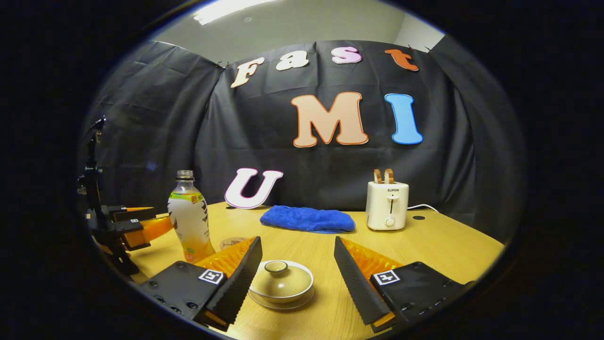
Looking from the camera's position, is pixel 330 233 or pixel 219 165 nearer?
pixel 330 233

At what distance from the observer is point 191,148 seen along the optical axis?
90.6 centimetres

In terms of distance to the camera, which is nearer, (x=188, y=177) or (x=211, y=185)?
(x=188, y=177)

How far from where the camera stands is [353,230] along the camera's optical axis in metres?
0.455

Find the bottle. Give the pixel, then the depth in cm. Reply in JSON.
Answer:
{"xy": [191, 223], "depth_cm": 16.0}

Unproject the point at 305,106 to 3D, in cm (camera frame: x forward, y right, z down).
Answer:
(77.3, 1.3, -43.6)

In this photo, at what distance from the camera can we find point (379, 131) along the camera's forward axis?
65.2 cm

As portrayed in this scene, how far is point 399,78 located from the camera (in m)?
0.579

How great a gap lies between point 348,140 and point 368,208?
38.4 centimetres

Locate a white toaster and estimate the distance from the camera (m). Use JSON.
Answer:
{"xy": [388, 206], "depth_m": 0.401}

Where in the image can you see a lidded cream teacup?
[281,281]

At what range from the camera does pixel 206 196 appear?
0.972m

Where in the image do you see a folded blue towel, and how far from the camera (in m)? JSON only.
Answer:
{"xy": [307, 219], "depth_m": 0.506}

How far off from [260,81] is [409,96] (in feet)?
3.258

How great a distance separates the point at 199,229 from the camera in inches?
6.71

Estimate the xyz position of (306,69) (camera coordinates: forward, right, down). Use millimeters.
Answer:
(789, 24, -798)

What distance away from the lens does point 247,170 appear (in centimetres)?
88.8

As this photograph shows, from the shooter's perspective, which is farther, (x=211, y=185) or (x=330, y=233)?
(x=211, y=185)

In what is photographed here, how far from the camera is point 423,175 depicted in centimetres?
56.3

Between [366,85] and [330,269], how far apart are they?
3.083ft

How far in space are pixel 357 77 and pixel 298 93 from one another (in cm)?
38.0
